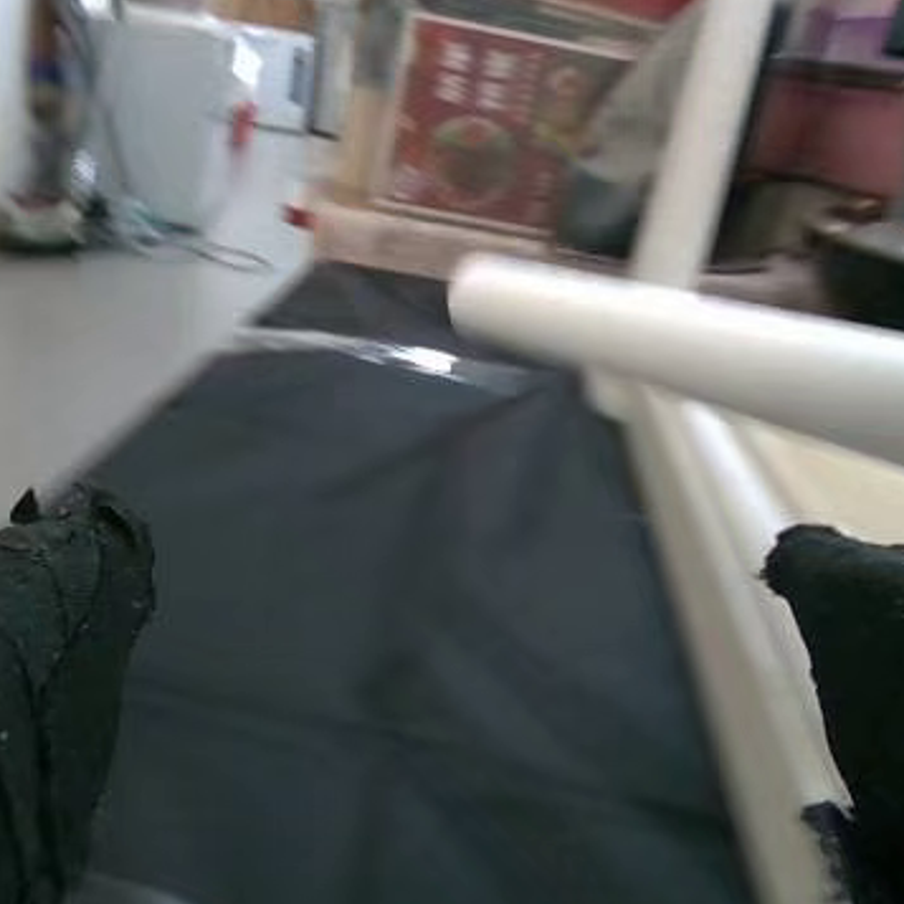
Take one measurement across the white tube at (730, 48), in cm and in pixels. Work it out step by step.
Actual size: about 3.2 cm
Endpoints: (700, 40), (761, 57)
Size in the image = sqrt((761 - 700)^2 + (57 - 40)^2) = 63 px
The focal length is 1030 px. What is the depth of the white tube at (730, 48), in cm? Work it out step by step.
Depth = focal length * actual size / size in the image = 1030 * 3.2 / 63 = 52.3 cm
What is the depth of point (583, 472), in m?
0.481
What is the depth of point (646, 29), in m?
0.981
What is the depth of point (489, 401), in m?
0.549
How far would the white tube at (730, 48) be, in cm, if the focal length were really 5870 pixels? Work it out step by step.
Depth = focal length * actual size / size in the image = 5870 * 3.2 / 63 = 298.2 cm
